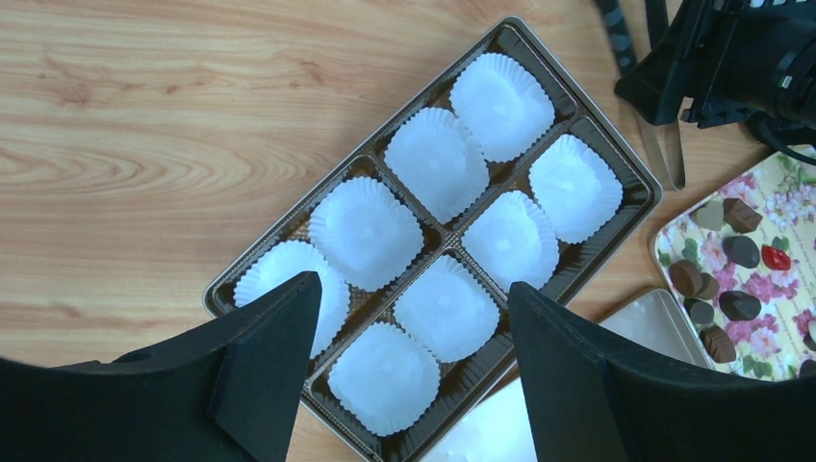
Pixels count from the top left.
From the gripper's fingertips, is the paper cup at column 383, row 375 at most 9 cm away in a straight line?
nope

What lateral direction should the gripper take to approach the tray at column 471, row 374?
right

